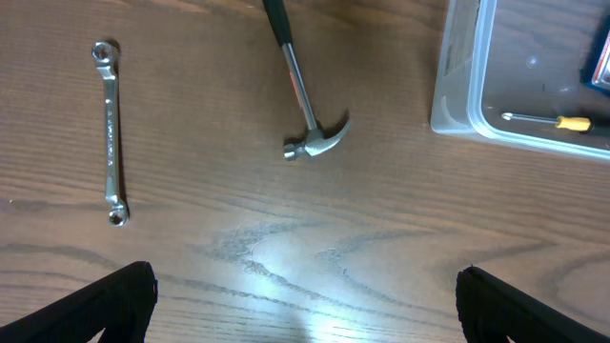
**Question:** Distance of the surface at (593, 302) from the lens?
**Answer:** Roughly 11.5in.

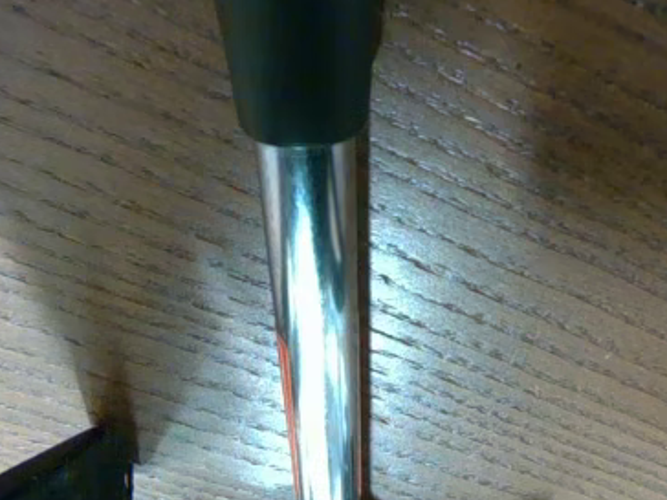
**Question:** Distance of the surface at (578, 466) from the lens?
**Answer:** Roughly 3.7in.

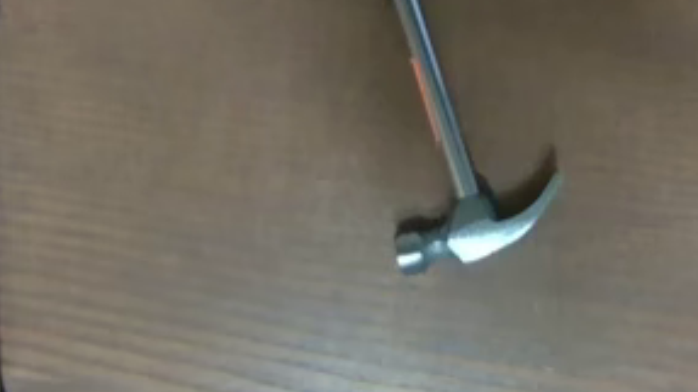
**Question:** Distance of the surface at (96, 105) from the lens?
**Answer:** Roughly 12.4in.

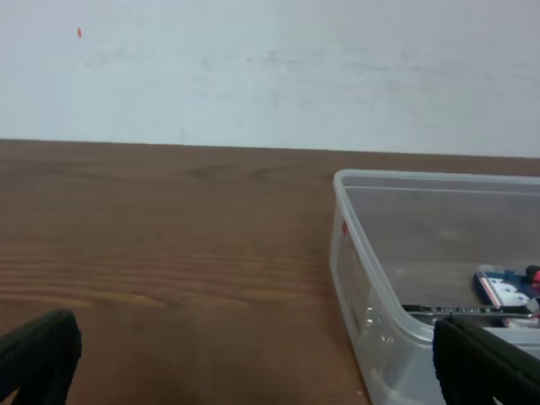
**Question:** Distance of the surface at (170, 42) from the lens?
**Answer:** Roughly 20.3in.

